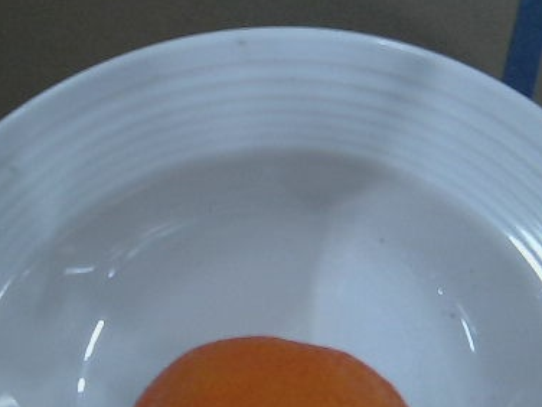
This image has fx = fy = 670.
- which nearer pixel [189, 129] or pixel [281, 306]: pixel [189, 129]
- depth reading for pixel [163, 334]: 0.19 metres
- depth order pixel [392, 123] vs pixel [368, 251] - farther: pixel [368, 251]
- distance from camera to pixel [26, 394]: 0.18 metres
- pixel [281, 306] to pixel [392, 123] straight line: 0.06 metres
